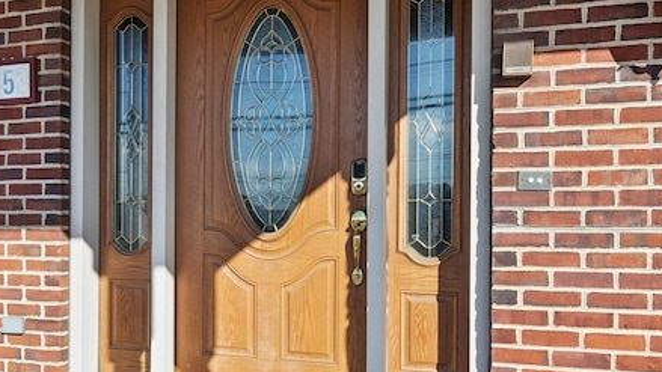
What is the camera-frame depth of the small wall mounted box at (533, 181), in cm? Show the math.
Edges: (516, 180), (551, 181)
Real span across the line of sight ~ 13.1 cm
Span in the image = sqrt((551 - 516)**2 + (181 - 180)**2) = 35 px
Focal length ~ 720 px
Depth = focal length * real span / span in the image = 720 * 13.1 / 35 = 269.5 cm
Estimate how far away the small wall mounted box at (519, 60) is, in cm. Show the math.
Edges: (517, 40), (517, 77)
Real span across the line of sight ~ 13.9 cm
Span in the image = 77 - 40 = 37 px
Depth = focal length * real span / span in the image = 720 * 13.9 / 37 = 270.5 cm
